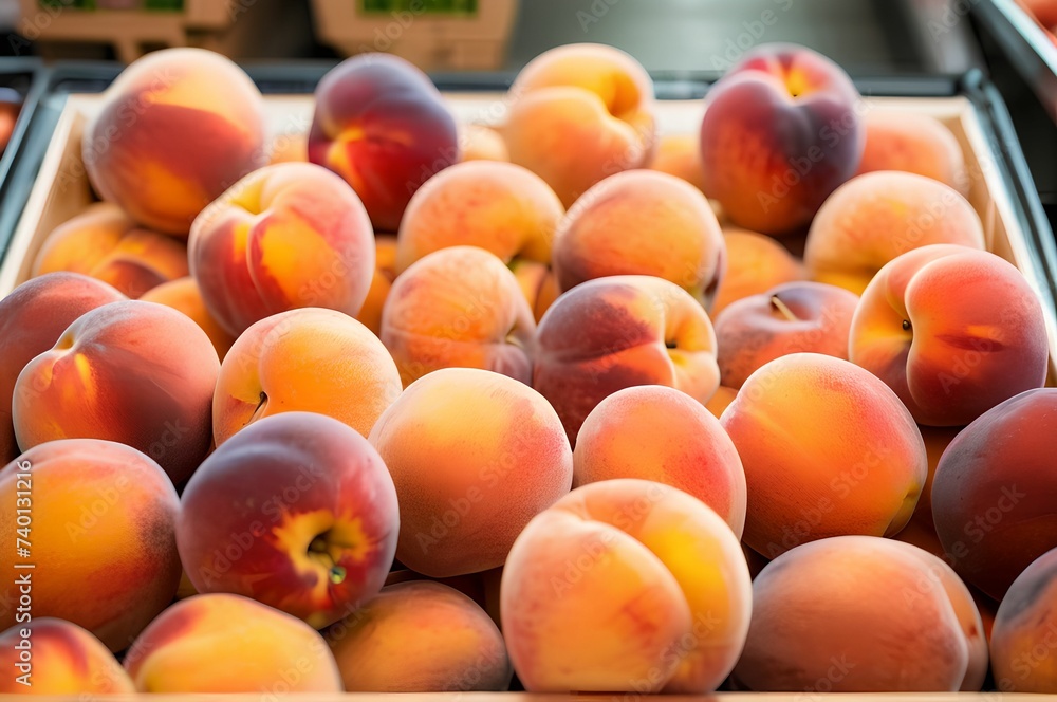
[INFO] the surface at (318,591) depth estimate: 42.9 centimeters
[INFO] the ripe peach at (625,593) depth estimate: 39.4 centimeters
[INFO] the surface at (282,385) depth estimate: 50.5 centimeters
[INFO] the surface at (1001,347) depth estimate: 52.7 centimeters
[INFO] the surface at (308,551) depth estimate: 43.4 centimeters
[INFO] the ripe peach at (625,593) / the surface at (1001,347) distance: 21.5 centimeters
